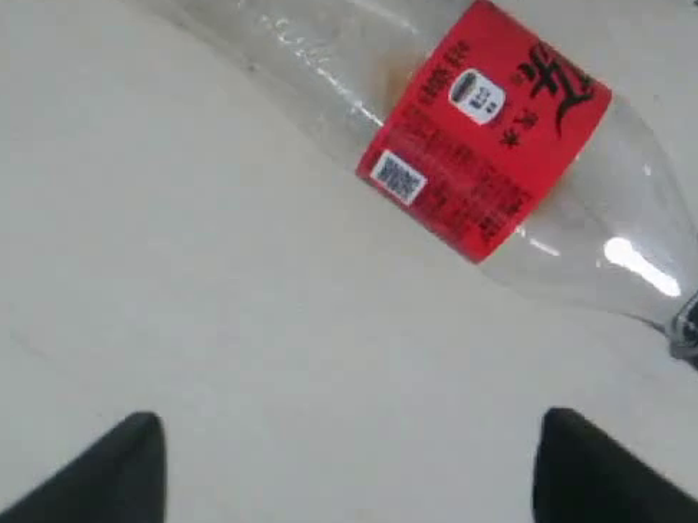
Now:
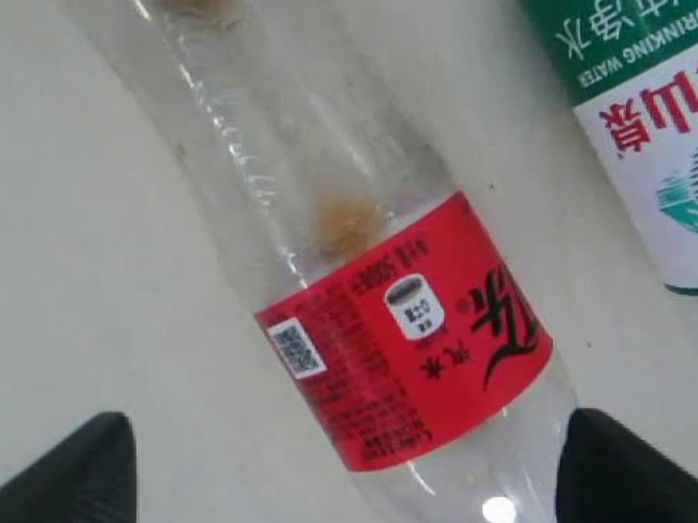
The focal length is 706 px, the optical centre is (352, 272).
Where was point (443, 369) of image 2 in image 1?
[519, 137]
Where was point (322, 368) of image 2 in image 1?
[423, 181]
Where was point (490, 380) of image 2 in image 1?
[562, 130]
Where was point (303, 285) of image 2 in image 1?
[380, 123]
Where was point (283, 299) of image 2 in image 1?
[371, 142]
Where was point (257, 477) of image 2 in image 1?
[414, 322]
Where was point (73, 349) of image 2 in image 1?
[232, 276]
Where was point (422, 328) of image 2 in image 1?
[489, 110]
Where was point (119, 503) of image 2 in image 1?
on the gripper
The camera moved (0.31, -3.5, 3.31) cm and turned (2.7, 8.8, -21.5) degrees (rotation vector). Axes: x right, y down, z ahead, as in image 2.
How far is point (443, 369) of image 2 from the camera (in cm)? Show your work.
Match in image 1: (519, 137)
Lens distortion: small
Without the rotation = (519, 137) rotated by (-2.7, -8.8, 21.5) degrees = (440, 222)
Shift in y = 222 − 369 = -147 px
Pixels from centre = 222 − 272 = -50 px
Depth = (focal length × move down − pixels from centre × move ahead) ÷ shift = (706 × (-3.5) − (-50) × 3.31) ÷ (-147) = (-2471 − (-165.5)) ÷ (-147) = -2305.5 ÷ (-147) = 15.7 cm
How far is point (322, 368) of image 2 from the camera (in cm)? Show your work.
Match in image 1: (423, 181)
Lens distortion: small
Without the rotation = (423, 181) rotated by (-2.7, -8.8, 21.5) degrees = (339, 226)
Shift in y = 226 − 368 = -142 px
Pixels from centre = 226 − 272 = -46 px
Depth = (focal length × move down − pixels from centre × move ahead) ÷ shift = (706 × (-3.5) − (-46) × 3.31) ÷ (-142) = (-2471 − (-152.26)) ÷ (-142) = -2318.74 ÷ (-142) = 16.3 cm
